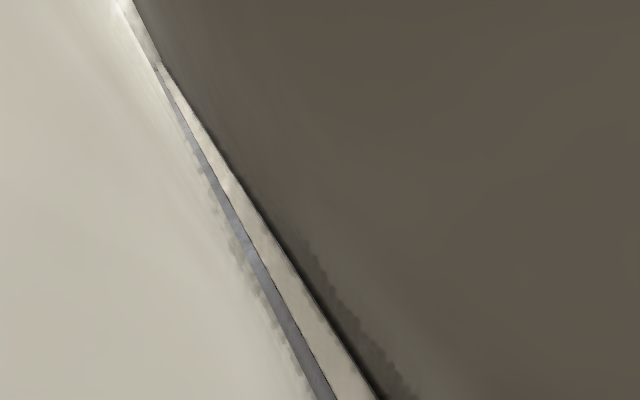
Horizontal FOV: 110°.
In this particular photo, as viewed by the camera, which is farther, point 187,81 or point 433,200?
point 187,81

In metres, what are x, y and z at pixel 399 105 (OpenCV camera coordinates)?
(0.055, -0.065, 0.156)

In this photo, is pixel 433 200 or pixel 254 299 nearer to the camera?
pixel 433 200

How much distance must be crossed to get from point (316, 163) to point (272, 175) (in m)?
0.284

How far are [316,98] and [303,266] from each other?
651 millimetres

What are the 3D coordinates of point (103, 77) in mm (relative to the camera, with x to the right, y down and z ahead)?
(-146, -83, 153)

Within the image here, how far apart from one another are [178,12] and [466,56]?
0.881m

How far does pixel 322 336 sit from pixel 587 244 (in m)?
0.752

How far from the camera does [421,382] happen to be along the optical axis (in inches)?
13.61

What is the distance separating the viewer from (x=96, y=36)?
20.6 cm

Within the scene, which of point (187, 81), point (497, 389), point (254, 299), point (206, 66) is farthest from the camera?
point (187, 81)

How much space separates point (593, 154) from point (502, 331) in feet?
0.466

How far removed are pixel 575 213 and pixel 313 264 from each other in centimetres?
57.5

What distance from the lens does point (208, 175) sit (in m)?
1.516

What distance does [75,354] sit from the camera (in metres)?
0.037

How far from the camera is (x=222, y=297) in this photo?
0.162 meters

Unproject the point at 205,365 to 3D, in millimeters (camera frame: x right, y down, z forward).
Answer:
(-41, 60, 81)

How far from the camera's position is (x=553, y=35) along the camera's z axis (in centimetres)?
8.4

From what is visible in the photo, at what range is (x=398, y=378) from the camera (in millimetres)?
436

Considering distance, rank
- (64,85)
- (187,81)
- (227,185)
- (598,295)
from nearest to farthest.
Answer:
(64,85) → (598,295) → (227,185) → (187,81)

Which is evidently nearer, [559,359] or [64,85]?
[64,85]

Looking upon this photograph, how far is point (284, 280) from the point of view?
0.855 metres

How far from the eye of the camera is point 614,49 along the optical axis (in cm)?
7.5
